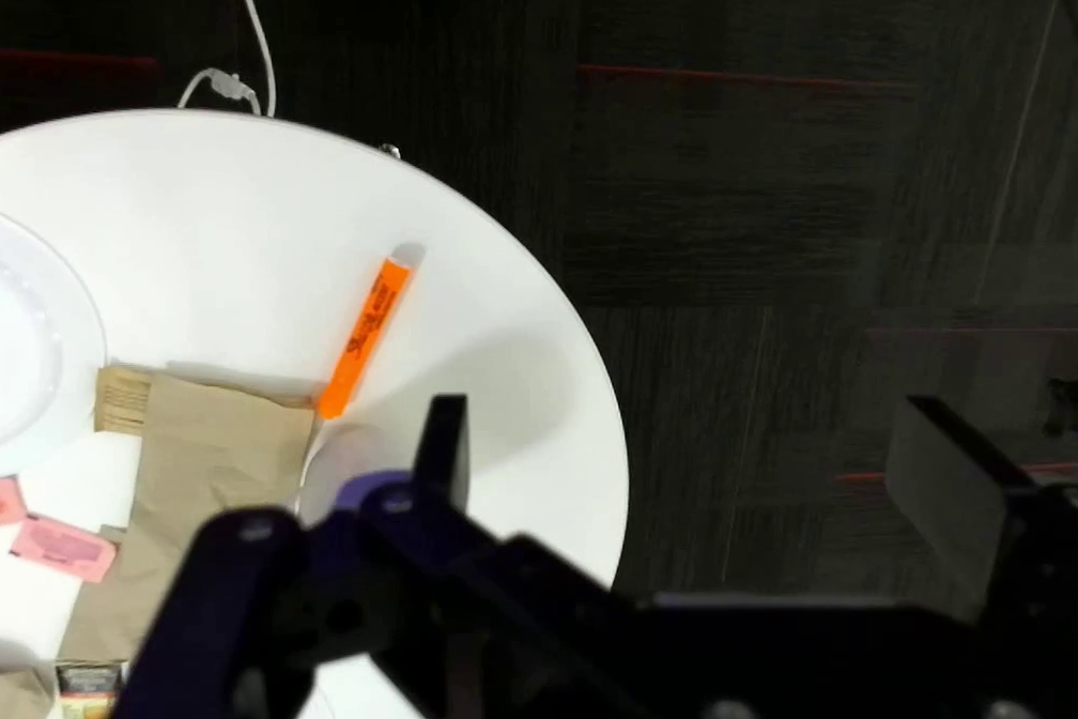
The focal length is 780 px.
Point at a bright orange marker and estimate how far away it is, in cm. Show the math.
Location: (393, 276)
Endpoints: (325, 419), (399, 262)
Size in pixels = sqrt((399 - 325)**2 + (419 - 262)**2) = 174 px
True size ~ 12.3 cm
Distance = focal length * true size / size in pixels = 780 * 12.3 / 174 = 55.1 cm
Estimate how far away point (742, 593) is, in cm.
171.9
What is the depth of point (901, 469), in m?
0.16
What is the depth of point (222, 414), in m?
0.52
